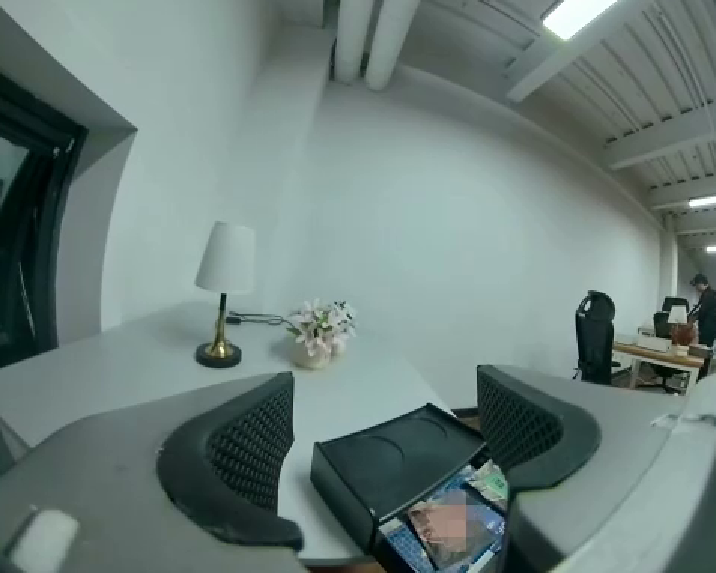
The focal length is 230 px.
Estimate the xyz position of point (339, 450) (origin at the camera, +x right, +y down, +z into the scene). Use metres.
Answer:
(-0.029, 0.230, 0.291)

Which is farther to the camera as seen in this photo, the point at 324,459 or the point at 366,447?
the point at 366,447

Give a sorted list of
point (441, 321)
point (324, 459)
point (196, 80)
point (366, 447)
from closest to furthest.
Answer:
point (324, 459) → point (366, 447) → point (196, 80) → point (441, 321)

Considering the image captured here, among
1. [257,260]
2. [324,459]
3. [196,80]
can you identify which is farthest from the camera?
[257,260]

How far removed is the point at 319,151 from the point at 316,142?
0.07 m

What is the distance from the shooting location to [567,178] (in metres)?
1.39

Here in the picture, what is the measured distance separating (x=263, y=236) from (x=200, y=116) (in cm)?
62.4

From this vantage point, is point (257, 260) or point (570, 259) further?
point (570, 259)

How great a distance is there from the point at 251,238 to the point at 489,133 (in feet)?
5.79

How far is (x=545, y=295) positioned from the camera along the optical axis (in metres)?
1.51

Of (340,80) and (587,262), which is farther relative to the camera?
(587,262)

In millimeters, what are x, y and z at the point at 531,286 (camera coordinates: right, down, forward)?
(1345, 38, 1488)

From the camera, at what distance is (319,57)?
0.96 m

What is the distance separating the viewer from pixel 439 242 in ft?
4.51

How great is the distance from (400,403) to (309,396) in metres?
0.23

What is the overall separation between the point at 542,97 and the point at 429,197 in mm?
1549

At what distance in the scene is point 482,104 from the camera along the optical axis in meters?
1.23

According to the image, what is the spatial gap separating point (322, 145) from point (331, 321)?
3.716 feet

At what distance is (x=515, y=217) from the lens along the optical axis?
4.576 ft

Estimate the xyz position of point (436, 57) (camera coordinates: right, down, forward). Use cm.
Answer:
(54.3, -163.2, 107.7)

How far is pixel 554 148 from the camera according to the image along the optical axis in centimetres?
134.2

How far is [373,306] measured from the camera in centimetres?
139.5

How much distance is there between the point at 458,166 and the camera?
1.31 meters
